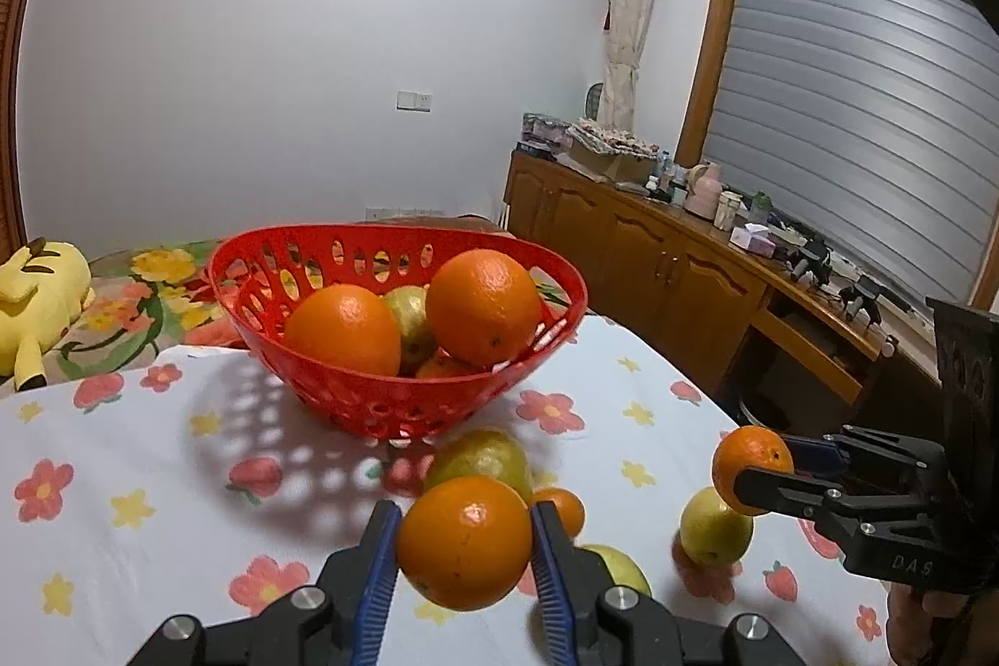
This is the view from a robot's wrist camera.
> Suppose the picture is spun 180°: on which side of the yellow fruit seen at column 715, row 532 does the big orange seen at column 466, row 536 land, left or right?
Right.
> If arms enter from the left and right edges of the photo and the nearer arm always does the grasp, should the left arm take the basket seen at column 262, row 272?
Yes.
